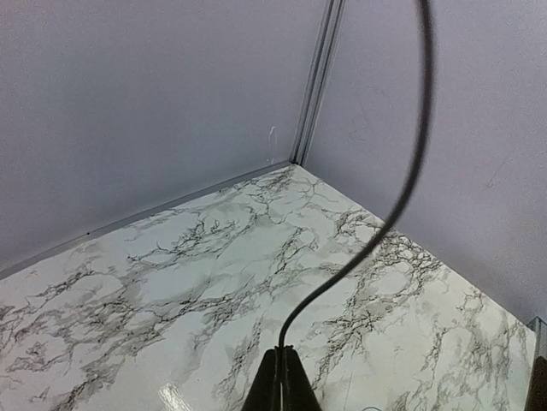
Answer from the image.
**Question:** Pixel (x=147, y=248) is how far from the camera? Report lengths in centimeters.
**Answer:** 42.6 centimeters.

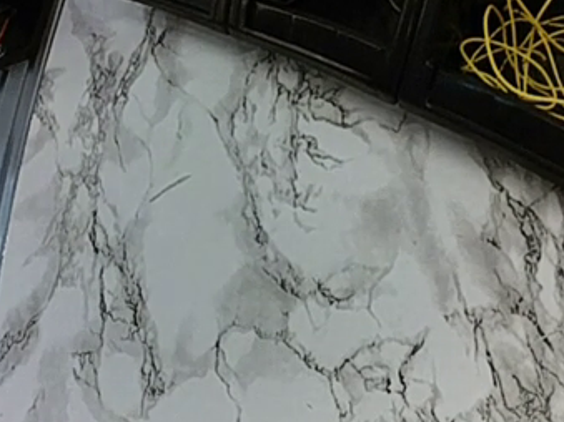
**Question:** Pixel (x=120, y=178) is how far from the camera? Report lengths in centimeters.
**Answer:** 34.4 centimeters.

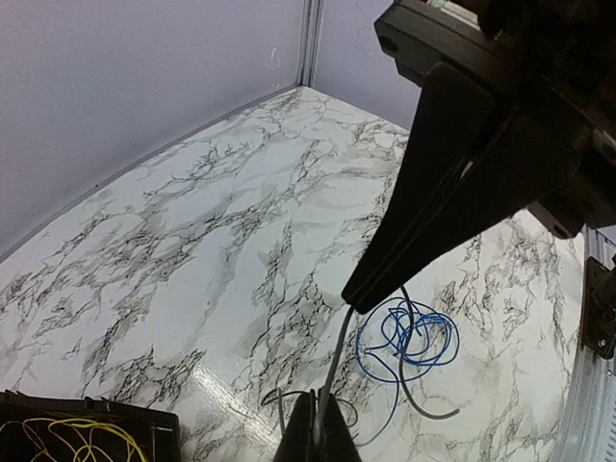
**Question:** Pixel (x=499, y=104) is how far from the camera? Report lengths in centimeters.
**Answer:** 7.1 centimeters.

